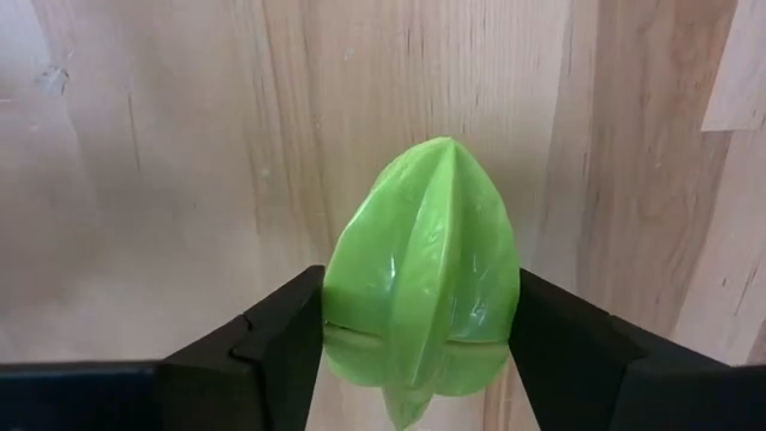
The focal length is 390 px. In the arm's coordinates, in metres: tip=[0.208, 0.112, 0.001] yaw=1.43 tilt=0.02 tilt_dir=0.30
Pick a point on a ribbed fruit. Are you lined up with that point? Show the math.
Ribbed fruit: pixel (421, 275)
Going straight down, the gripper lands at: (421, 286)
Error right in the picture ≈ -0.002 m
Error up in the picture ≈ 0.017 m
Picture right, in the arm's axes = (cos(yaw), sin(yaw)) = (cos(1.43), sin(1.43)) = (0.140, 0.990)
Picture up, in the arm's axes = (-sin(yaw), cos(yaw)) = (-0.990, 0.140)
Move = error right × picture right + error up × picture up = -0.002 × (0.140, 0.990) + 0.017 × (-0.990, 0.140) = (-0.017, 0.000) m
Target = tip + move = (0.208, 0.112) + (-0.017, 0.000) = (0.191, 0.112) m
Distance to move = √((-0.017)² + 0.000²) = 0.017 m
Lined up (within 0.02 m)? 0.017 < 0.02, so yes
